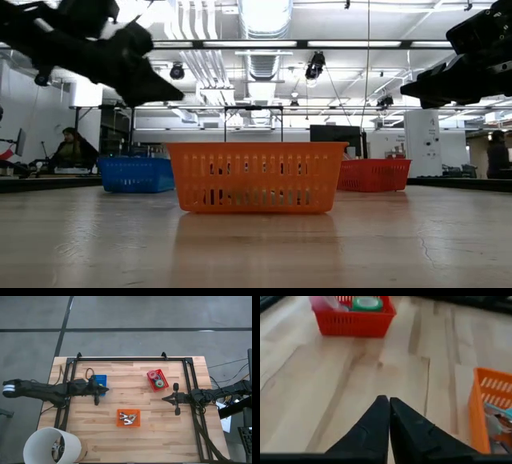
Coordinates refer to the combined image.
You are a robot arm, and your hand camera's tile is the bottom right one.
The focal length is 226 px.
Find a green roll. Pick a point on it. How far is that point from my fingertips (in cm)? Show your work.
Where the fingertips would meet: pixel (389, 406), depth ≈ 11.0 cm
Green roll: pixel (366, 304), depth ≈ 45.6 cm
Forward = object depth - fingertip depth = 45.6 - 11.0 = 34.6 cm
Right of the fingertips ≈ -1.3 cm
Down from the fingertips ≈ -14.7 cm
Total distance = sqrt(forward^2 + right^2 + down^2) = sqrt(34.6^2 + (-1.3)^2 + (-14.7)^2) = 37.6 cm
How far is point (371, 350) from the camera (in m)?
0.420
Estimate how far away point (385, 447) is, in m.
0.063
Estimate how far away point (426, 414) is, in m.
0.312
